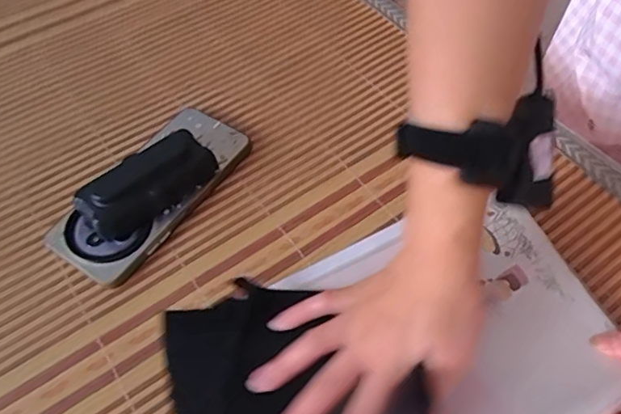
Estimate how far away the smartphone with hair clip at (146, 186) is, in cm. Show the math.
Edges: (70, 264), (216, 119)
Physical span ≈ 17.0 cm
Span in pixels = √((216 − 70)² + (264 − 119)²) = 206 px
Focal length ≈ 530 px
Depth = focal length × physical span ÷ span in pixels = 530 × 17.0 ÷ 206 = 43.7 cm
